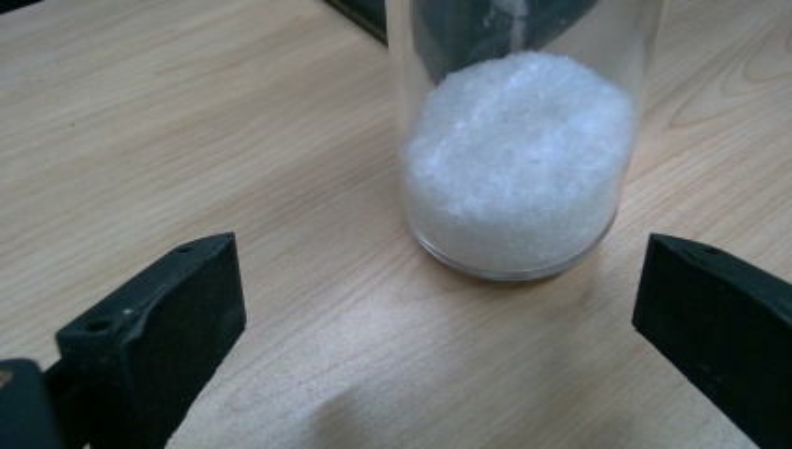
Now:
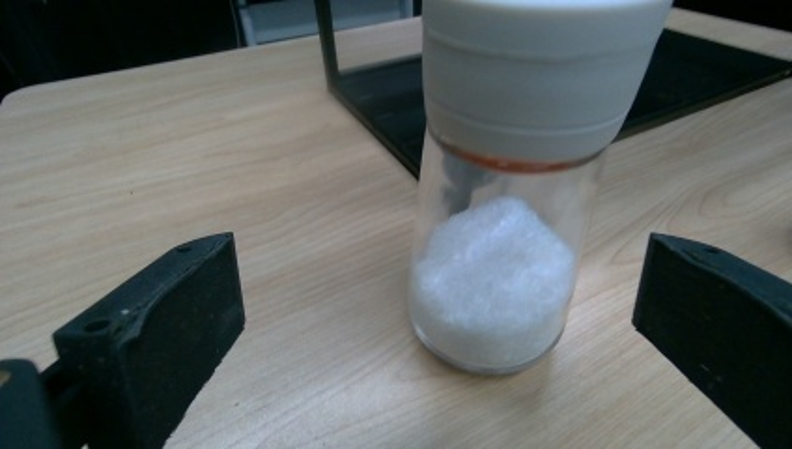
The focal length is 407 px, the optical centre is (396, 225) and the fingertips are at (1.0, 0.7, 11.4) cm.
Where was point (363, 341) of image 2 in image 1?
[352, 259]
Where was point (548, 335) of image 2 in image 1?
[599, 217]
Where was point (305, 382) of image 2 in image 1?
[282, 317]
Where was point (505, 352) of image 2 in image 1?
[538, 248]
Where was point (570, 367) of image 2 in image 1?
[627, 262]
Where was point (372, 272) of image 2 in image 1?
[360, 175]
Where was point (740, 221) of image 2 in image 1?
out of view
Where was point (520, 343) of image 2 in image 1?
[559, 231]
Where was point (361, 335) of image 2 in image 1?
[350, 253]
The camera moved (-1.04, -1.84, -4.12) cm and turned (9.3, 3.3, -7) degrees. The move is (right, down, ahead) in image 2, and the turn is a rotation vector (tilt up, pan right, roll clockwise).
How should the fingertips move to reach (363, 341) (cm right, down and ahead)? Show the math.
Match in image 1: (352, 259)
Lens distortion: small
Without the rotation = (352, 259) rotated by (-9.3, -3.3, 7) degrees = (319, 320)
Parallax in x = 319 − 363 = -44 px
Pixels from centre = 319 − 396 = -77 px
Depth = (focal length × move right − pixels from centre × move ahead) / parallax = (407 × (-1.04) − (-77) × (-4.12)) / (-44) = (-423.28 − 317.24) / (-44) = -740.52 / (-44) = 16.8 cm
Right of the camera = (x − centre x) × depth / focal length = (363 − 396) × 16.8 / 407 = -1.4 cm
Down from the camera = (y − centre y) × depth / focal length = (341 − 225) × 16.8 / 407 = 4.8 cm
From the fingertips = (right, down, depth) − fingertips = (-1.4, 4.8, 16.8) − (1.0, 0.7, 11.4) = (-2.4, 4.1, 5.4) cm
Between the fingers? no
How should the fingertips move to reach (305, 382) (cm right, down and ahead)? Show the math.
Match in image 1: (282, 317)
Lens distortion: small
Without the rotation = (282, 317) rotated by (-9.3, -3.3, 7) degrees = (234, 375)
Parallax in x = 234 − 305 = -71 px
Pixels from centre = 234 − 396 = -162 px
Depth = (focal length × move right − pixels from centre × move ahead) / parallax = (407 × (-1.04) − (-162) × (-4.12)) / (-71) = (-423.28 − 667.44) / (-71) = -1090.72 / (-71) = 15.4 cm
Right of the camera = (x − centre x) × depth / focal length = (305 − 396) × 15.4 / 407 = -3.4 cm
Down from the camera = (y − centre y) × depth / focal length = (382 − 225) × 15.4 / 407 = 5.9 cm
From the fingertips = (right, down, depth) − fingertips = (-3.4, 5.9, 15.4) − (1.0, 0.7, 11.4) = (-4.4, 5.2, 4.0) cm
Between the fingers? no
